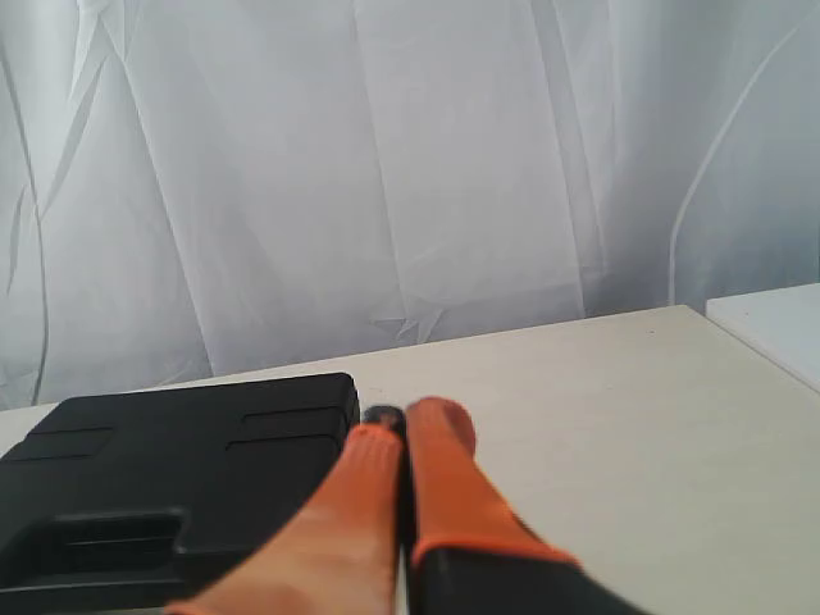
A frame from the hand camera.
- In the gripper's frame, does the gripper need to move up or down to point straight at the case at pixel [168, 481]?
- Down
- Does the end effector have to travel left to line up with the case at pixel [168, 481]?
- Yes
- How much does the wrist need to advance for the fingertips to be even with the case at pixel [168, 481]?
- 264 mm
